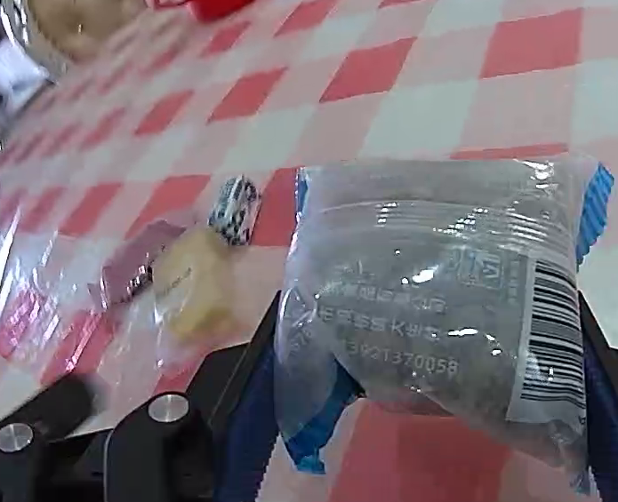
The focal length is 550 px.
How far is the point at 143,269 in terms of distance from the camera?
0.297 meters

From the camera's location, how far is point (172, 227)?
0.294 meters

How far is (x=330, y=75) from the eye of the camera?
0.358 meters

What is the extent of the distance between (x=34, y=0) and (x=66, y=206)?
0.993 metres

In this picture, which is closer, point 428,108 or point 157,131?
point 428,108

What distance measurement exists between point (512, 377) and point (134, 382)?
221mm

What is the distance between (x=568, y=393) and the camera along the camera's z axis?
0.082 metres

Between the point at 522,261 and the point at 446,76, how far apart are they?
22.3cm

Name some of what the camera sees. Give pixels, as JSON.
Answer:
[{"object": "clear blue-edged snack packet", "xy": [440, 280]}]

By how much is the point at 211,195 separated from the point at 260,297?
10.6 centimetres

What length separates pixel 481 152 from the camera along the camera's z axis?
234 mm

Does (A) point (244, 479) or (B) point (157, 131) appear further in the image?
(B) point (157, 131)

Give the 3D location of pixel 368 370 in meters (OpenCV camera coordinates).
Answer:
(0.010, 0.021, 0.094)

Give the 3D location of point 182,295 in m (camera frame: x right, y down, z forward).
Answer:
(-0.059, 0.022, 0.252)

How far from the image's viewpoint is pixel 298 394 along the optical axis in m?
0.100

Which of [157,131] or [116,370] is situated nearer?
[116,370]

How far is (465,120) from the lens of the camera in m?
0.255

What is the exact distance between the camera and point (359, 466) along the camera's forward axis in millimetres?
174
